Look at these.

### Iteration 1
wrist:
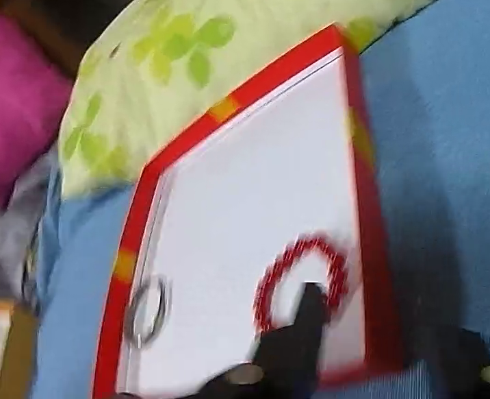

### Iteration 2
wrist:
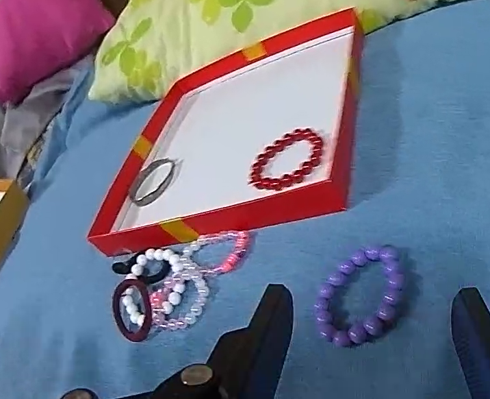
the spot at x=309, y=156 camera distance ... 0.321 m.
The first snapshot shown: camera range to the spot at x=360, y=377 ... 0.169 m.
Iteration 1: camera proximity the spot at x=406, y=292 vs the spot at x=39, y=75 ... The spot at x=406, y=292.
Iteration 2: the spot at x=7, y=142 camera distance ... 0.843 m.
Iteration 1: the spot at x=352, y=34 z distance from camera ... 0.321 m.
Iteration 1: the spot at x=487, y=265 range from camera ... 0.162 m.
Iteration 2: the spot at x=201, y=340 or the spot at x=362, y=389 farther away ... The spot at x=201, y=340.
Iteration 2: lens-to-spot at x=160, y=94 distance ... 0.620 m.
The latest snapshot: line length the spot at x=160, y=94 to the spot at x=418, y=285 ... 0.510 m.
